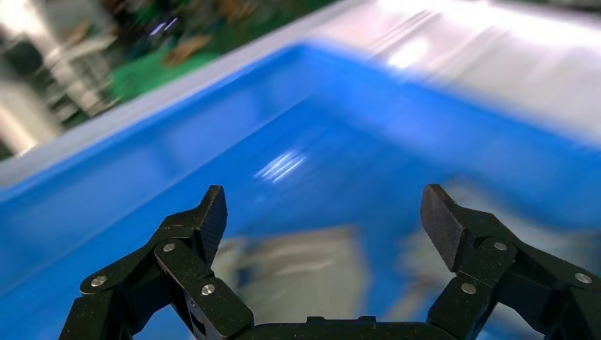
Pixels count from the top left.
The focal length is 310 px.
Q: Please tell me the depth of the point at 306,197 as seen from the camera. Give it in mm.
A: 312 mm.
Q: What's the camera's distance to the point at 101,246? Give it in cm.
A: 29.3 cm.
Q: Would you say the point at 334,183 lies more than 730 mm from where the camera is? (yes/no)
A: No.
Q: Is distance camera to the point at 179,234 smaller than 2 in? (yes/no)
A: No.
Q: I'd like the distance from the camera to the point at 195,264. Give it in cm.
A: 9.7 cm.
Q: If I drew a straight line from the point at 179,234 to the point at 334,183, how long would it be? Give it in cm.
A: 22.0 cm.
